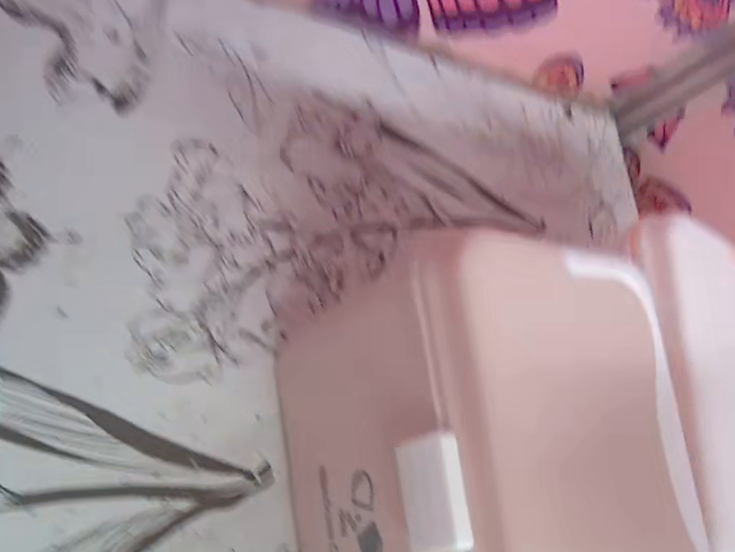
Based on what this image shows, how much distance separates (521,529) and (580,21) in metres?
0.47

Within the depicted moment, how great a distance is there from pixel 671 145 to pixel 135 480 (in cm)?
60.4

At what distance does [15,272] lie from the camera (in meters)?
0.37

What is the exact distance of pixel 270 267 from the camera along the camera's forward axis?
0.45 meters

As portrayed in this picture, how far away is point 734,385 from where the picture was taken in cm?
42.8

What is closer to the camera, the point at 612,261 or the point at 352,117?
the point at 612,261

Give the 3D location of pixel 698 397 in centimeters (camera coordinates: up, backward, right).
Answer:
(-6.3, -39.9, 18.2)

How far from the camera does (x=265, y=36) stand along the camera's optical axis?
509mm

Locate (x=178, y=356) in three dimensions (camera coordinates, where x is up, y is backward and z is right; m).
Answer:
(-0.040, -0.399, -0.092)

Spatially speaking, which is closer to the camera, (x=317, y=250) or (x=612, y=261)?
(x=612, y=261)

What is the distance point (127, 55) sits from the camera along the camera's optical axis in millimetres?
444

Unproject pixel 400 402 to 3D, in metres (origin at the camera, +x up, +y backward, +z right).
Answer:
(-0.054, -0.340, 0.016)

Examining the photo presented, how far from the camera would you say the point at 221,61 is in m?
0.48

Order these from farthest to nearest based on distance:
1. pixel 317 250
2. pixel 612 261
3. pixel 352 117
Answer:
pixel 352 117
pixel 317 250
pixel 612 261

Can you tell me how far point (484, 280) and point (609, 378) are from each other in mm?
82

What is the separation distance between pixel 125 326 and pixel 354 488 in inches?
5.20

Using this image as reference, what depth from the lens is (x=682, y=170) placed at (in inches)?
29.28

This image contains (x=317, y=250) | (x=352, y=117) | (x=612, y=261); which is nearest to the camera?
(x=612, y=261)

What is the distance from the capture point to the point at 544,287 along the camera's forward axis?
34.7 centimetres

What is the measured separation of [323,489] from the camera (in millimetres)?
381

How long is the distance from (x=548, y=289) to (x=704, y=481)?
13.7 cm

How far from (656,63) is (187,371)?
1.773 ft
